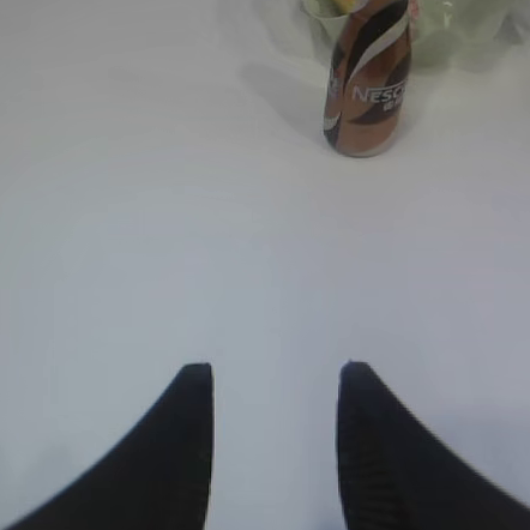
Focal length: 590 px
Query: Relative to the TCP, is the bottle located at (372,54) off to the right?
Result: yes
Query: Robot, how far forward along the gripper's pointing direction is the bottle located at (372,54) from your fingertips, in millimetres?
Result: 337
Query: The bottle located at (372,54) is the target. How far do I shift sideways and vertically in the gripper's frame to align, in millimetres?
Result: 71 right / 52 up
